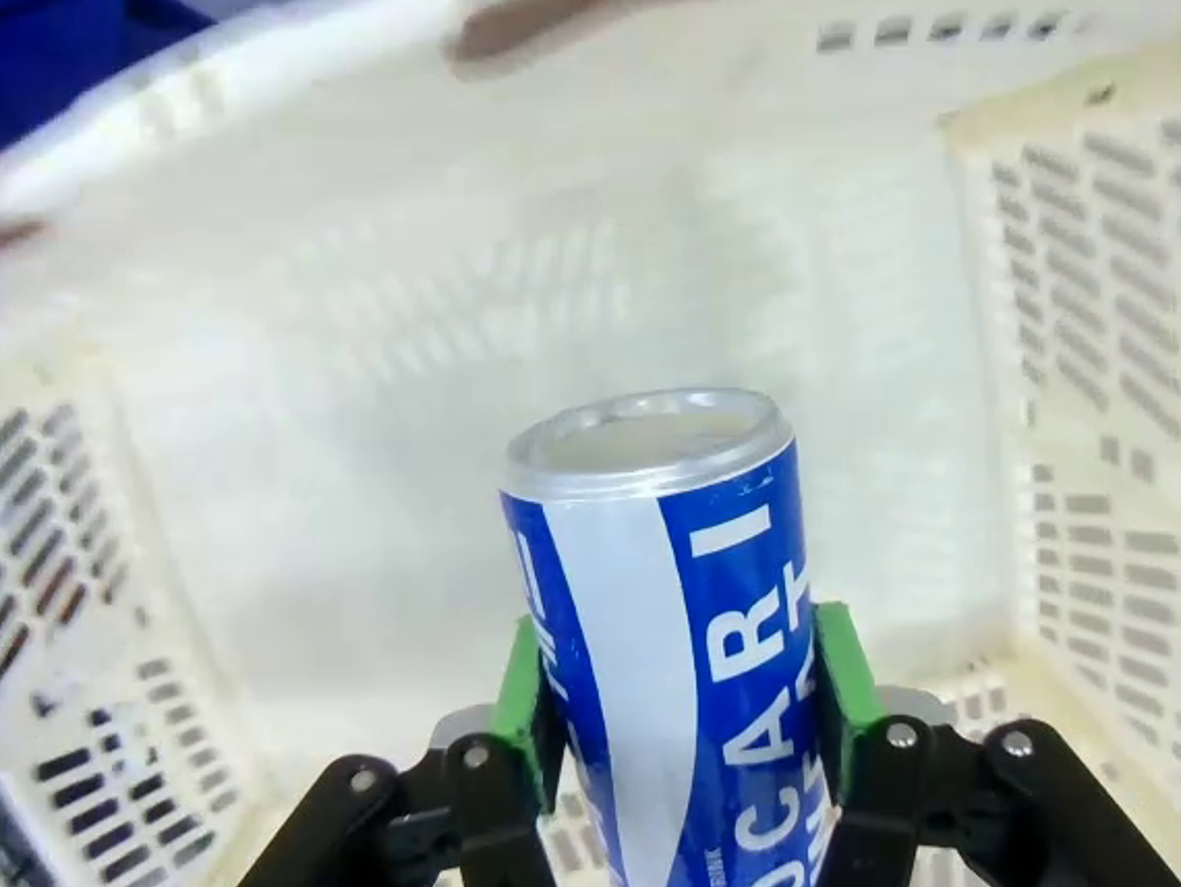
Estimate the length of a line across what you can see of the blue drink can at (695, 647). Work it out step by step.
Real size: about 4.5 cm
Edges: (544, 662), (812, 636)
Apparent size = sqrt((812 - 544)^2 + (662 - 636)^2) = 269 px
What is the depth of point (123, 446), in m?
0.27
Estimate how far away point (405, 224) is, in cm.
25.5
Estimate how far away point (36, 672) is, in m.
0.19
